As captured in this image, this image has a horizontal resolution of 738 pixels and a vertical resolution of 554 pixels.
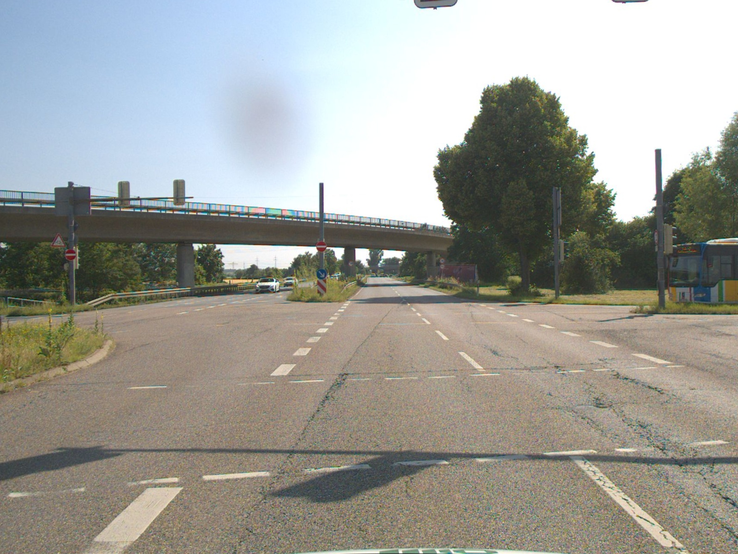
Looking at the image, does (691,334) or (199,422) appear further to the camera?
(691,334)

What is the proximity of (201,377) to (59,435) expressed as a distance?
4098mm

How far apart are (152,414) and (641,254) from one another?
74750mm

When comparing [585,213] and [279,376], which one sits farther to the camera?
[585,213]

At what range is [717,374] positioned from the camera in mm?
11234

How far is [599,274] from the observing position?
64.0 metres

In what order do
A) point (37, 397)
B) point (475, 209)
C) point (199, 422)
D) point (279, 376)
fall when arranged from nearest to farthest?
point (199, 422) → point (37, 397) → point (279, 376) → point (475, 209)

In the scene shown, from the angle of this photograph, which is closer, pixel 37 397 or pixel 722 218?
pixel 37 397

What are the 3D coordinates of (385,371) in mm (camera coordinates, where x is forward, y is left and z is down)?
(11794, -265, 1426)

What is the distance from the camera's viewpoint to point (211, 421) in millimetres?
8034

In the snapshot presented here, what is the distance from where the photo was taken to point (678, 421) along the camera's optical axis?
7.77 m

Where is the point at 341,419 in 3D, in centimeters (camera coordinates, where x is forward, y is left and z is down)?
(794, 30, 144)

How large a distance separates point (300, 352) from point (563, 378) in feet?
18.9

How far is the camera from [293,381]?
35.5 feet

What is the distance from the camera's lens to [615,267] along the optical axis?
76.0m

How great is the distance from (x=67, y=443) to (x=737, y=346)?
14.0m

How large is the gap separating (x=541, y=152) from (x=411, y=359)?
42.0 m

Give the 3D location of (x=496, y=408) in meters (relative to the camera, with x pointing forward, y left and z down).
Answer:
(8.61, -1.49, 1.45)

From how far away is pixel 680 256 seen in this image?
3355 centimetres

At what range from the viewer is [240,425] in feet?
24.9

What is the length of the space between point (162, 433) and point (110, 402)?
2.16m

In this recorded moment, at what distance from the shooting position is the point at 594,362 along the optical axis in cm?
1294

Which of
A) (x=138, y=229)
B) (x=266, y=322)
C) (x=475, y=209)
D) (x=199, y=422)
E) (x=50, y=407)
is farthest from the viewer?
(x=138, y=229)
